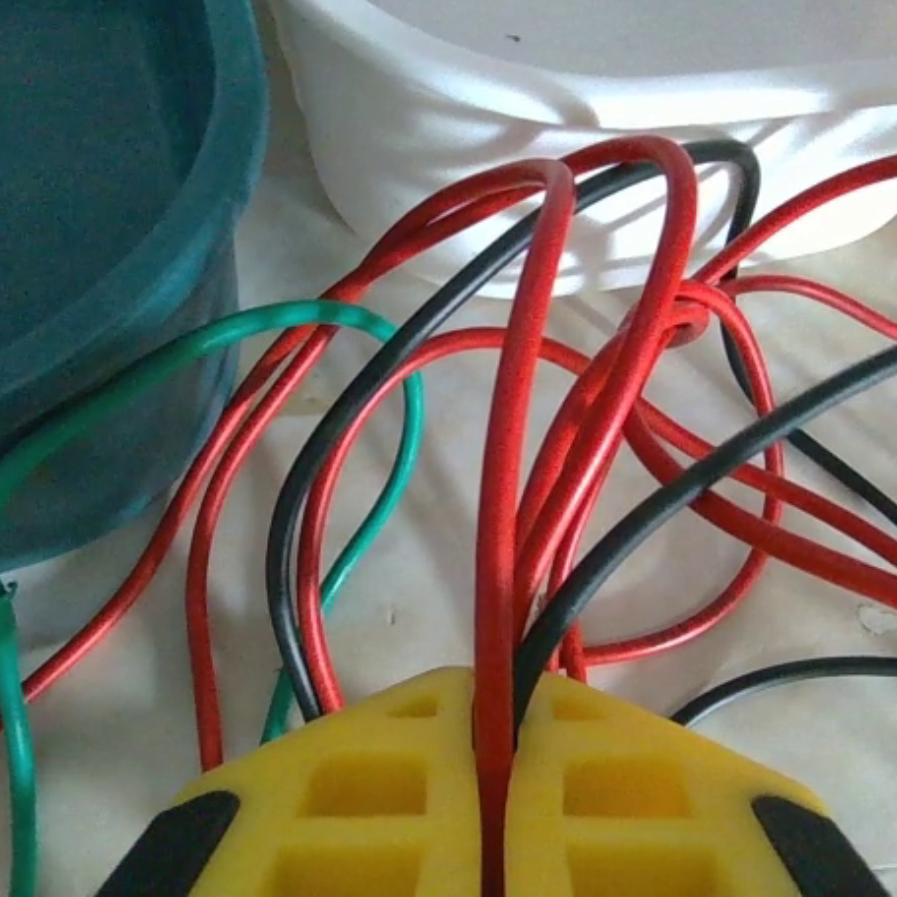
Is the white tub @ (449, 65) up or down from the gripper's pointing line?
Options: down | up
up
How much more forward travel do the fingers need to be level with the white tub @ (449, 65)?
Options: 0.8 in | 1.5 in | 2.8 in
1.5 in
